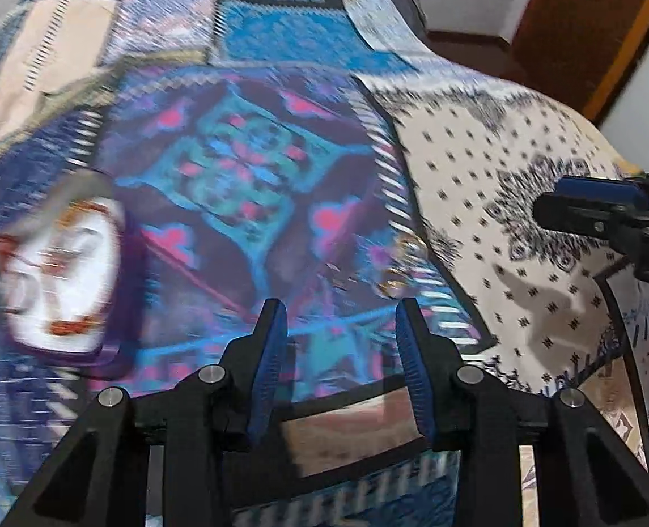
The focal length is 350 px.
Q1. Give me the depth of point (548, 67). Use m. No need to be exact. Digits only.
A1. 1.41

Q2. Give me the depth of point (299, 172). Use m. No need to be exact. Digits only.
A2. 0.20

Q3. Give me the depth of point (224, 433). Use m. No need to be exact. Digits only.
A3. 0.07

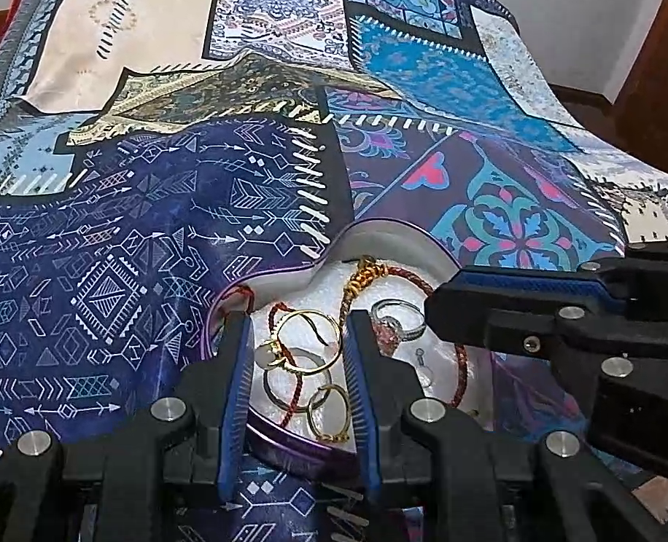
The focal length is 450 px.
Q4. Give me the depth of point (578, 503). Use m. No need to be exact. Digits only.
A4. 0.06

Q5. Give me the depth of point (566, 216). Use m. No need to be exact. Digits only.
A5. 0.25

Q6. Give me the depth of point (152, 123). Use m. No need to be exact. Digits only.
A6. 0.24

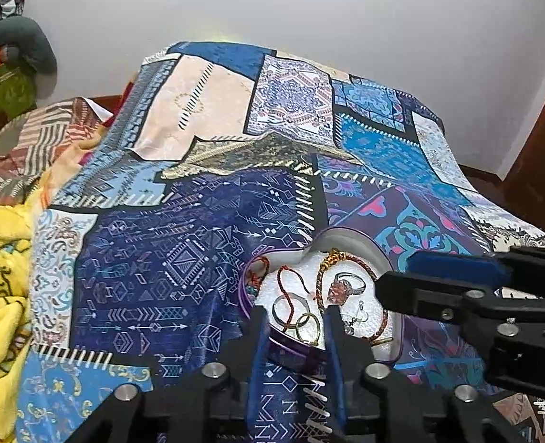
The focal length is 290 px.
Q7. Give me the depth of point (158, 265). Use m. No need to be exact. Digits only.
A7. 0.19

Q8. Give me the depth of point (151, 67). Use m. No need to be exact. Digits only.
A8. 0.49

Q9. Give me the depth of point (114, 385). Use m. No need to be exact. Digits only.
A9. 0.16

